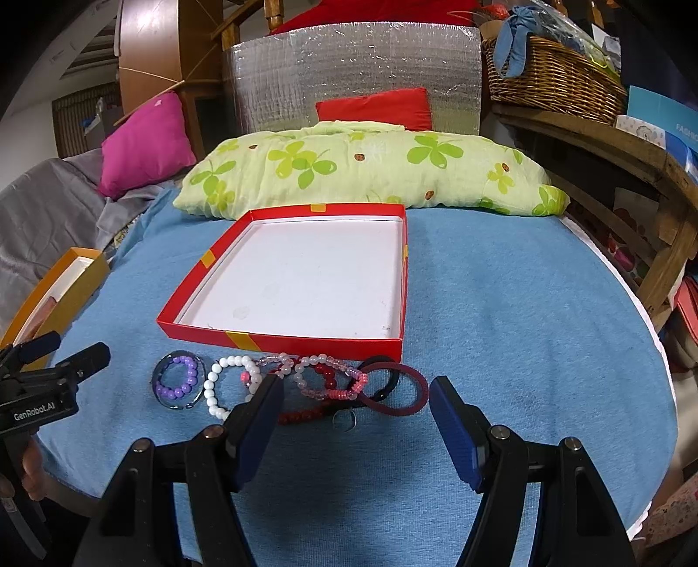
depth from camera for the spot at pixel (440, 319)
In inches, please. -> 9.8
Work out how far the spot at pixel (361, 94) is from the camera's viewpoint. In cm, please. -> 76.7
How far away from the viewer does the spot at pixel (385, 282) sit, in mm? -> 288
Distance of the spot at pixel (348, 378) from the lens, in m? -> 0.210
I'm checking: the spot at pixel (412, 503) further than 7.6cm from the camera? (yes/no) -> yes
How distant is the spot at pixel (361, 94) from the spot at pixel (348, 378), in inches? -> 39.9
